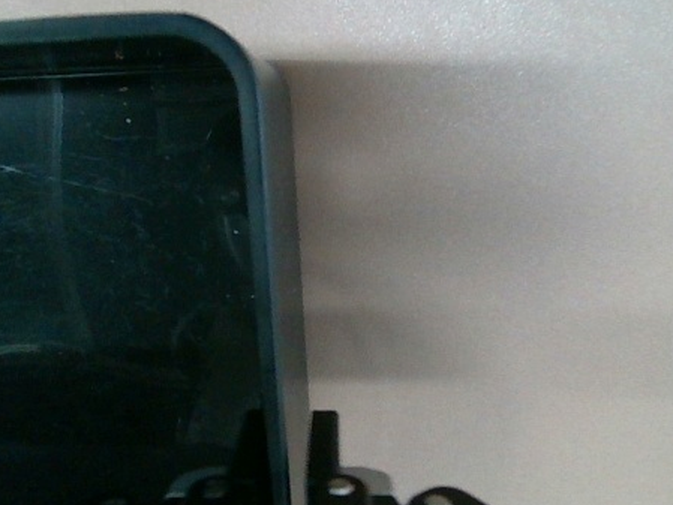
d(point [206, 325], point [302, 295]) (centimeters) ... 3.8
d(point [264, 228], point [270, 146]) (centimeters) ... 1.7
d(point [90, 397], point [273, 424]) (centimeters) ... 12.6
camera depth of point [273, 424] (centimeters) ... 12.4
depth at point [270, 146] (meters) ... 0.117
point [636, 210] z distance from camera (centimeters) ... 18.9
